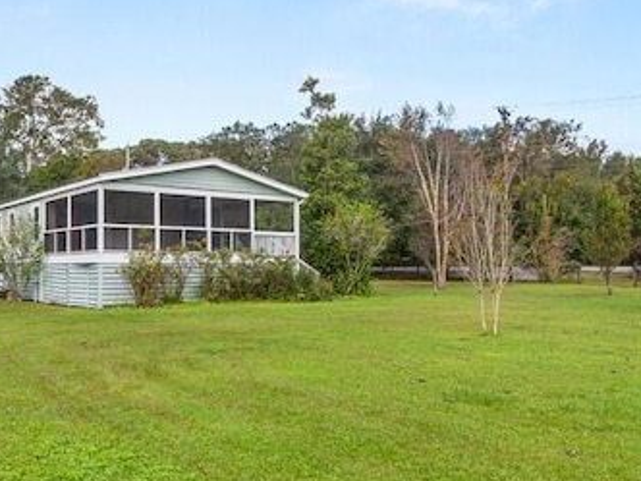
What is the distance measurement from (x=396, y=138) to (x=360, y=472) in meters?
31.5

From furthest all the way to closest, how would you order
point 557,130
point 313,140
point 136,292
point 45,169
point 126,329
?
point 557,130 → point 45,169 → point 313,140 → point 136,292 → point 126,329

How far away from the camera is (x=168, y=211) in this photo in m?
19.0

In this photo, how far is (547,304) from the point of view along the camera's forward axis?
18743 millimetres

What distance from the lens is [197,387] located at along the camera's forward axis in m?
6.15

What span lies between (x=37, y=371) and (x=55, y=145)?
4037 centimetres

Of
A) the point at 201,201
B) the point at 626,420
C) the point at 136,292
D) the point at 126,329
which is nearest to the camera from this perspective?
the point at 626,420

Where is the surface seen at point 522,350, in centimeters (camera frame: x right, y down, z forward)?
(259, 146, 911)

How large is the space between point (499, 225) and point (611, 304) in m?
8.40

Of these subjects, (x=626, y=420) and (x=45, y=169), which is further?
(x=45, y=169)

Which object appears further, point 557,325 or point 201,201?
point 201,201

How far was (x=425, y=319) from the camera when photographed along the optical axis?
13.5 metres

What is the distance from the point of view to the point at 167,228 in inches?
705

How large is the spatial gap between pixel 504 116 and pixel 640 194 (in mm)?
7554

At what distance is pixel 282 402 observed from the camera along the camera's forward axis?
18.3 feet

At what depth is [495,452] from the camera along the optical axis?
4379 millimetres

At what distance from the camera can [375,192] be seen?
3738 centimetres

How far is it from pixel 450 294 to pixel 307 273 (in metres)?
6.71

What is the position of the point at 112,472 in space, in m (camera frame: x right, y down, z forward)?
(-1.22, 1.37, 3.67)

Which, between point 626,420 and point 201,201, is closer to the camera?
point 626,420

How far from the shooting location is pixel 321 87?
1214 inches

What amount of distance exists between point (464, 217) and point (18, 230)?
13.5 meters

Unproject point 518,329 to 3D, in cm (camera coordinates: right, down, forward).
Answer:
(329, 154, 1183)
